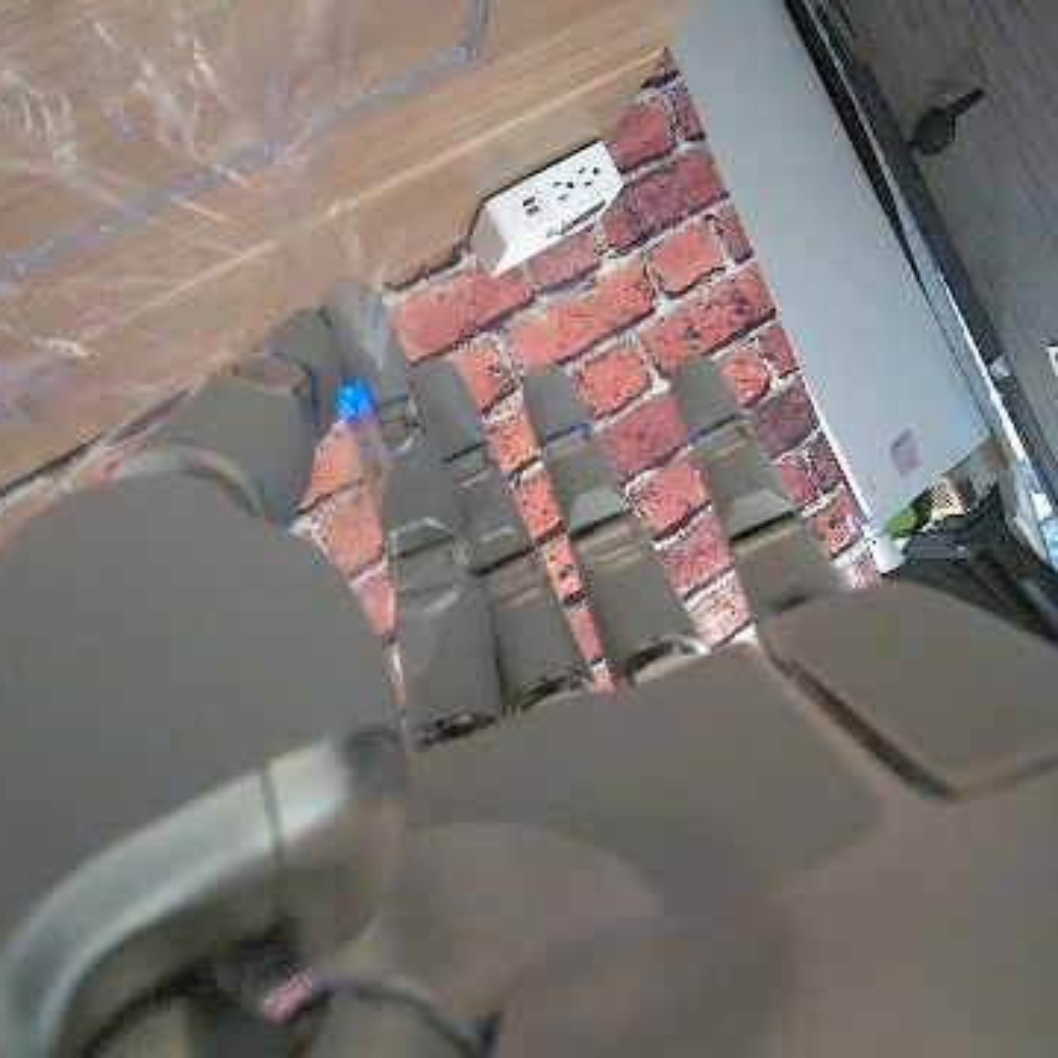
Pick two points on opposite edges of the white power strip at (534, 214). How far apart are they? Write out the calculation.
Physical size: about 15.4 cm
Opposite edges: (473, 247), (619, 170)
Size in pixels = sqrt((619 - 473)^2 + (247 - 170)^2) = 165 px
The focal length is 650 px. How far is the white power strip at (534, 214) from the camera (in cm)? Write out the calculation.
Distance from the camera = focal length * physical size / size in pixels = 650 * 15.4 / 165 = 60.7 cm
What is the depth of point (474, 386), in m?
0.679
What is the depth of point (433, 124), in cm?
44.2
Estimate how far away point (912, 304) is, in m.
1.639
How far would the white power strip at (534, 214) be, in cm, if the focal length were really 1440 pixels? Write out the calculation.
Distance from the camera = focal length * physical size / size in pixels = 1440 * 15.4 / 165 = 134.4 cm
